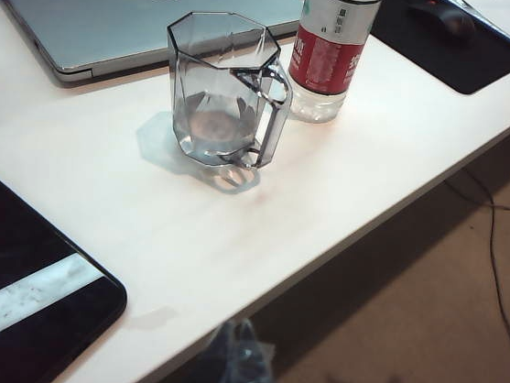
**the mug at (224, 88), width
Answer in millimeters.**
90 millimeters

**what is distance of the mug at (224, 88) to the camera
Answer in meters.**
0.284 meters

